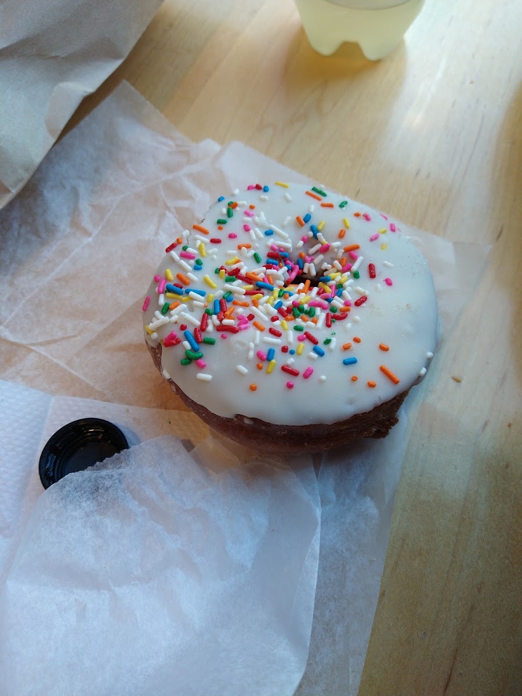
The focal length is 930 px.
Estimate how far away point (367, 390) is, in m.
0.275
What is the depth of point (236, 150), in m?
0.358
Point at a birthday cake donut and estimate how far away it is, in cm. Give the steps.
Pixel: (292, 317)
Edge pixels: (146, 298), (434, 336)
Span in pixels = sqrt((434 - 146)^2 + (336 - 298)^2) = 290 px
True span ≈ 9.0 cm
Distance = focal length * true span / span in pixels = 930 * 9.0 / 290 = 28.9 cm
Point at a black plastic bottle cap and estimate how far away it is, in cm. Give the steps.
Pixel: (79, 448)
Edge pixels: (38, 469), (118, 428)
Span in pixels = sqrt((118 - 38)^2 + (469 - 428)^2) = 90 px
True span ≈ 3.0 cm
Distance = focal length * true span / span in pixels = 930 * 3.0 / 90 = 31.0 cm
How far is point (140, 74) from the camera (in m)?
0.388
